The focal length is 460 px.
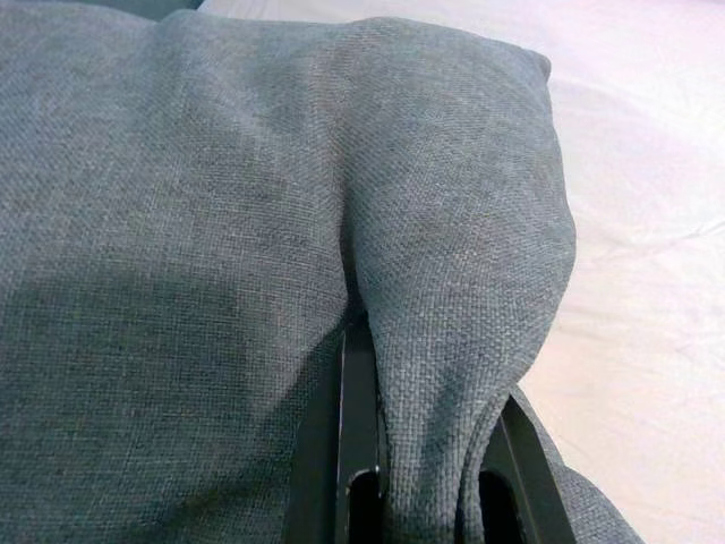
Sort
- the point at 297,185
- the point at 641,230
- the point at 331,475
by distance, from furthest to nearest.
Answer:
the point at 641,230
the point at 297,185
the point at 331,475

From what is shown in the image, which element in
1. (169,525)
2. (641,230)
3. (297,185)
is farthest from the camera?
(641,230)

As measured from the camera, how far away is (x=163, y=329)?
0.088m

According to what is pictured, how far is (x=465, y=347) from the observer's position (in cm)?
7.3

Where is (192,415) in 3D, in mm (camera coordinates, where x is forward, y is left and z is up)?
(88, 33, -29)

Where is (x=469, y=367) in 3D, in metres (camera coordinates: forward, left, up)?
(0.071, -0.017, -0.016)

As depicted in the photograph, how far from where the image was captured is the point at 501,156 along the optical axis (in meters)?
0.106

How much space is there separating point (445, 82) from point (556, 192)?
0.040 m

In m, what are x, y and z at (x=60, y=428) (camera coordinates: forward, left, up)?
(0.083, 0.055, -0.030)

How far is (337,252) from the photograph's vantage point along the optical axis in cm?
10.5

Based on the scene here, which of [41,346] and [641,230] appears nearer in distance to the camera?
[41,346]

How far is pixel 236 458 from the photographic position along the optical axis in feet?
0.289

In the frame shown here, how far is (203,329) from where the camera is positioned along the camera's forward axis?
0.295ft

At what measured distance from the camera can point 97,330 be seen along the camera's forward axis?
0.281 feet

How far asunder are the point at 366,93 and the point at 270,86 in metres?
0.026

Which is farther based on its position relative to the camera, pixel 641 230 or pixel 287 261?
pixel 641 230

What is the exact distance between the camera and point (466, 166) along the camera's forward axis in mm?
102

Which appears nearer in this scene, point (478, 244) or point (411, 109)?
point (478, 244)

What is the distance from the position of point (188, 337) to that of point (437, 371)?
1.94 inches

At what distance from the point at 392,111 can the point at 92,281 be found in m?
0.076

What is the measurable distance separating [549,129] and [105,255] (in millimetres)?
114

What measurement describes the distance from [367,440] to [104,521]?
0.171ft

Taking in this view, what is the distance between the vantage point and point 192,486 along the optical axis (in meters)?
0.086
